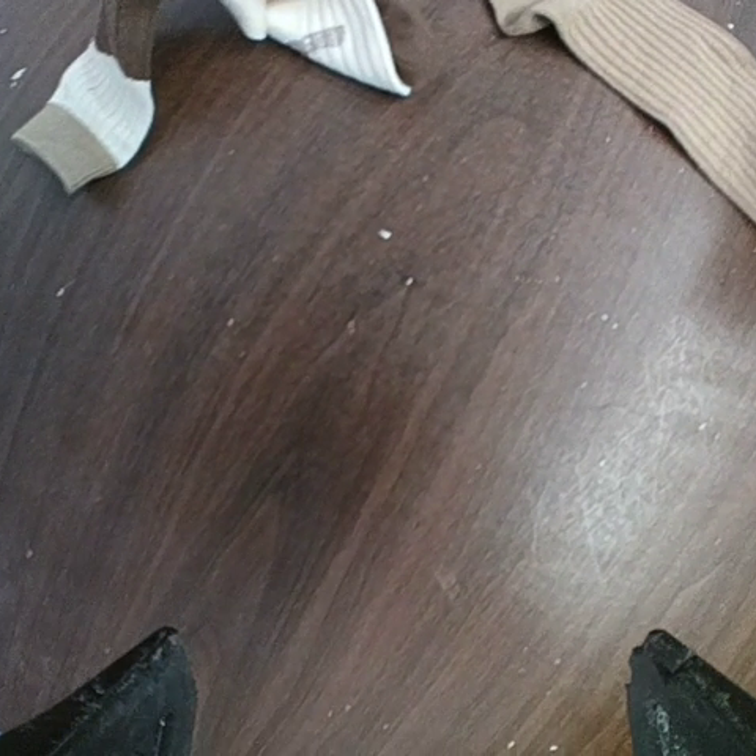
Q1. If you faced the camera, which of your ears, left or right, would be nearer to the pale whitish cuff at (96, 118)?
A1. right

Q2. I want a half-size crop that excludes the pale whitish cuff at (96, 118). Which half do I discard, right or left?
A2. left

